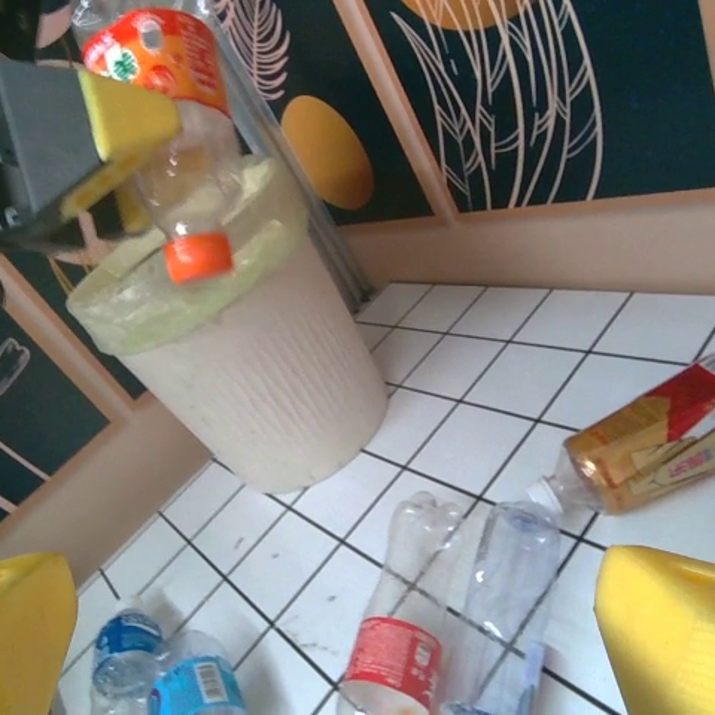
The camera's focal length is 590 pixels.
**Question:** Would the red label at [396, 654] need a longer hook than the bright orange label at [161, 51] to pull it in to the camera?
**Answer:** yes

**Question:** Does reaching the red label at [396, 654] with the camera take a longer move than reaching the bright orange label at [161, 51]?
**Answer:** yes

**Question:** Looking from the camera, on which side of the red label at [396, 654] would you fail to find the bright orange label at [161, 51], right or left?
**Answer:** right

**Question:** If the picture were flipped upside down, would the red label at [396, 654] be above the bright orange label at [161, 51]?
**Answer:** yes

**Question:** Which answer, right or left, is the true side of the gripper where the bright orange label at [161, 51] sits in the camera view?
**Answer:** left

